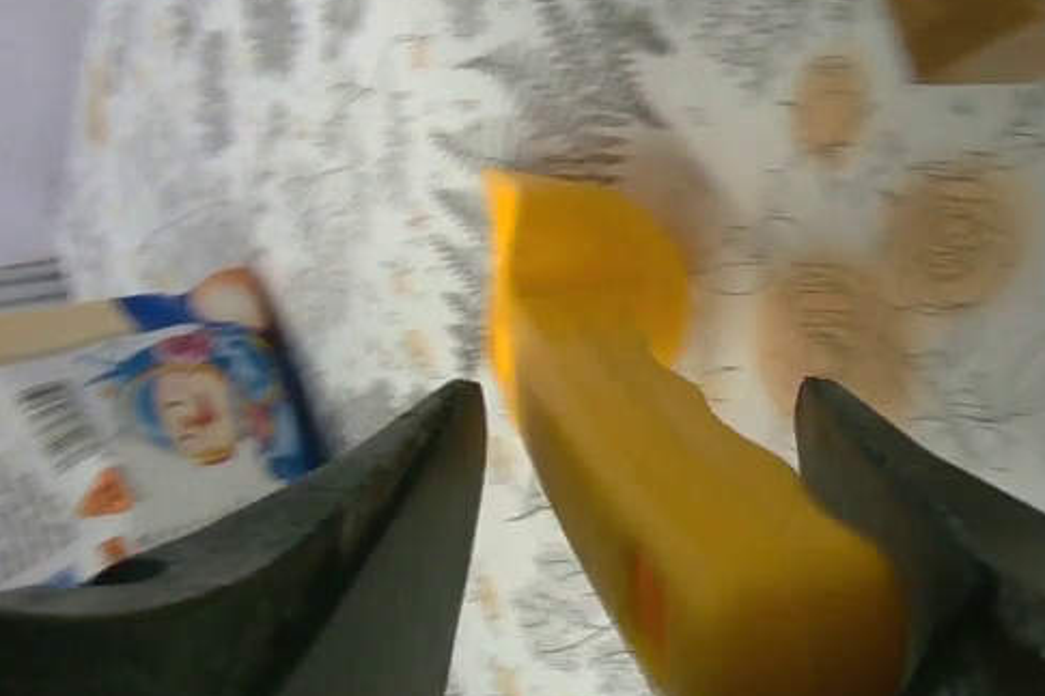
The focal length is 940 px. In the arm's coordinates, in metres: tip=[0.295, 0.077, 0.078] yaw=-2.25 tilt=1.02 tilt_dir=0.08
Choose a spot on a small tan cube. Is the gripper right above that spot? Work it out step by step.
Small tan cube: at (1026, 3)
Spot straight below the gripper: (900, 325)
Offset right in the image ≈ 0.045 m
Offset up in the image ≈ 0.060 m
Image right, in the arm's axes = (cos(yaw), sin(yaw)) = (cos(-2.25), sin(-2.25)) = (-0.628, -0.778)
Image up, in the arm's axes = (-sin(yaw), cos(yaw)) = (0.778, -0.628)
Move = offset right × image right + offset up × image up = 0.045 × (-0.628, -0.778) + 0.060 × (0.778, -0.628) = (0.018, -0.073) m
New position = tip + move = (0.295, 0.077) + (0.018, -0.073) = (0.313, 0.004) m
Distance to move = √(0.018² + (-0.073)²) = 0.075 m
Lined up (within 0.02 m)? 0.075 ≥ 0.02, so no
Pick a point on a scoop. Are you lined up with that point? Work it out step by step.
Scoop: at (746, 589)
Spot straight below the gripper: (900, 325)
Offset right in the image ≈ 0.058 m (as if seen from straight overhead; perspective puts the point's pixel left of the landing spot)
Offset up in the image ≈ 0.007 m (as if seen from straight overhead; perspective puts the point's pixel below the landing spot)
Image right, in the arm's axes = (cos(yaw), sin(yaw)) = (cos(-2.25), sin(-2.25)) = (-0.628, -0.778)
Image up, in the arm's axes = (-sin(yaw), cos(yaw)) = (0.778, -0.628)
Move = offset right × image right + offset up × image up = 0.058 × (-0.628, -0.778) + 0.007 × (0.778, -0.628) = (-0.031, -0.050) m
New position = tip + move = (0.295, 0.077) + (-0.031, -0.050) = (0.264, 0.027) m
Distance to move = √((-0.031)² + (-0.050)²) = 0.059 m
Lined up (within 0.02 m)? 0.059 ≥ 0.02, so no
